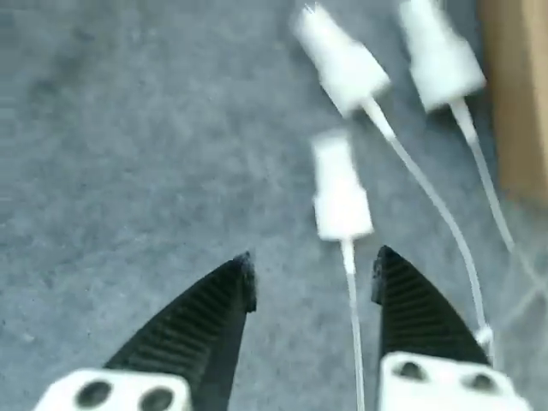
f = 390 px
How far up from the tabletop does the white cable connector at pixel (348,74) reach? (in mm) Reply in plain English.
I'd say 20 millimeters.
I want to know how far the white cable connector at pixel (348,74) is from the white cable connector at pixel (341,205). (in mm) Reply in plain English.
My estimate is 50 millimeters.
